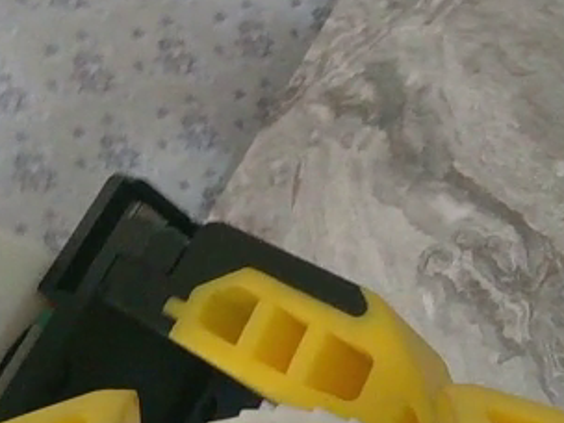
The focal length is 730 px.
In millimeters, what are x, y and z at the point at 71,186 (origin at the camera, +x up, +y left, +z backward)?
(26, 216, -744)

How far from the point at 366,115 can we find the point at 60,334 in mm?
467

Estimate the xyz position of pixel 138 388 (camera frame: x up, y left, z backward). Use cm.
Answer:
(-4.0, 3.3, -16.9)

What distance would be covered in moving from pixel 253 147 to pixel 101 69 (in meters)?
0.170

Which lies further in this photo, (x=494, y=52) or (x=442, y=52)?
(x=442, y=52)

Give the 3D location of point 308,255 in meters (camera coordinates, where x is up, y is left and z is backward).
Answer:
(-0.034, -0.021, -0.585)

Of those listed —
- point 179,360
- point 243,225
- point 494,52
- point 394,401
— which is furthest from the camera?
point 243,225

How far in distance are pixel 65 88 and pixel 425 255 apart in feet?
1.344

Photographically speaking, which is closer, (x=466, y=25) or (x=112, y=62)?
(x=466, y=25)

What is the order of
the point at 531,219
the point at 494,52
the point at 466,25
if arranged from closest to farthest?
the point at 531,219 < the point at 494,52 < the point at 466,25

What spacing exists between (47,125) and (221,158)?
0.621 ft

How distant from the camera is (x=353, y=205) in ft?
1.845

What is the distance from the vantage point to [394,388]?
0.434 ft

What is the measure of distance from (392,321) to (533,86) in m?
0.369

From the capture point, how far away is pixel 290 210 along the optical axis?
0.629 m

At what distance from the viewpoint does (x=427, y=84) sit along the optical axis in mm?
548

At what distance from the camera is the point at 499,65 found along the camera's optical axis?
1.624ft

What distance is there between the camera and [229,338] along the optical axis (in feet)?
0.477

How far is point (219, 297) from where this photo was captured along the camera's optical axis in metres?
0.146

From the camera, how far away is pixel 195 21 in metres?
0.732

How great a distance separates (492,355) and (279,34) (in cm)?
46.9

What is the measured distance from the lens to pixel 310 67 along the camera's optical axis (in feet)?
2.316

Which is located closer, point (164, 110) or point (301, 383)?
point (301, 383)
